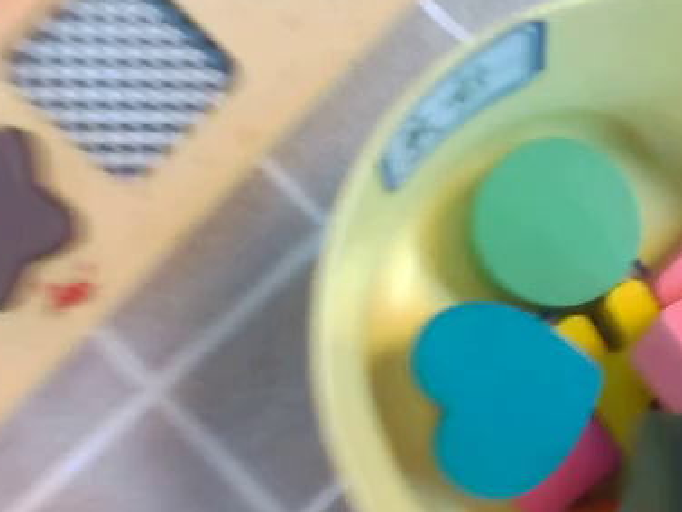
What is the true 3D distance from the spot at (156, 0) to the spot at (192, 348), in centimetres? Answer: 7.1
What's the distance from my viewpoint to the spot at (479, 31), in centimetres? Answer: 22.4
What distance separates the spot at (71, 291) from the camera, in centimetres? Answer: 21.9
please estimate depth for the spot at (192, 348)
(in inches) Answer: 8.5
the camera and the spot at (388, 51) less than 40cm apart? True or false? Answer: True.
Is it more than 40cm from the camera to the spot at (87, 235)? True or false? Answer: False.
